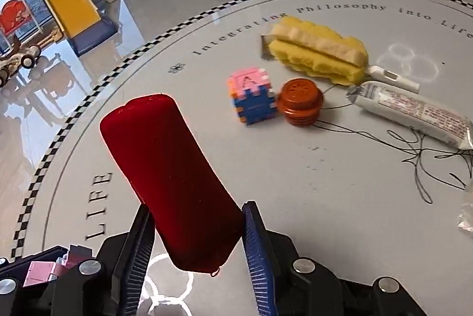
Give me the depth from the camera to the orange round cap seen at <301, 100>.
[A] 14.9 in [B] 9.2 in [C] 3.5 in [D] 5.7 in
B
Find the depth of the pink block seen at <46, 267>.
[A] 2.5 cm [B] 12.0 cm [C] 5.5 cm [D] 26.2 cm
B
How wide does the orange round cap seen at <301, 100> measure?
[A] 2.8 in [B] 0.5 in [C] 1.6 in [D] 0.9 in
C
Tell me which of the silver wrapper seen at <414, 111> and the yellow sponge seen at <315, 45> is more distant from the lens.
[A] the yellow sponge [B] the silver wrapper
A
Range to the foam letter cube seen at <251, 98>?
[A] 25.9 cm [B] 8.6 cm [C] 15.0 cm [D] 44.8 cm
A
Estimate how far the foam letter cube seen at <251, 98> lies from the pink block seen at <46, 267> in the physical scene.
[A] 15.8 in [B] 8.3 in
B
